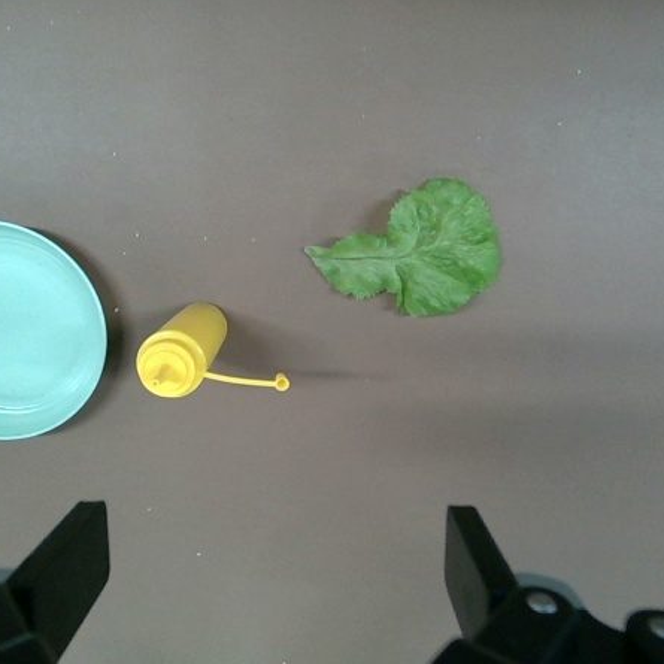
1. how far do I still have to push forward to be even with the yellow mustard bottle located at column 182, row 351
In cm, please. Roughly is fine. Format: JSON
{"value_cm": 22}
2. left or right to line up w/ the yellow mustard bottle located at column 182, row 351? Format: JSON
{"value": "left"}
